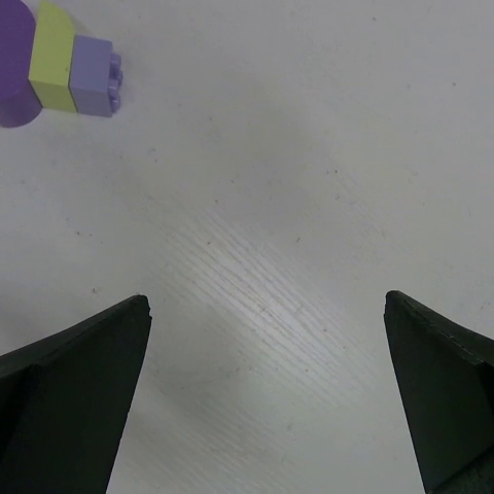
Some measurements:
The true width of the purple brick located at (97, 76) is 1.1 inches.
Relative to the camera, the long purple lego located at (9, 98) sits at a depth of 8.2 inches.
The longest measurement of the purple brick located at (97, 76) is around 1.6 inches.
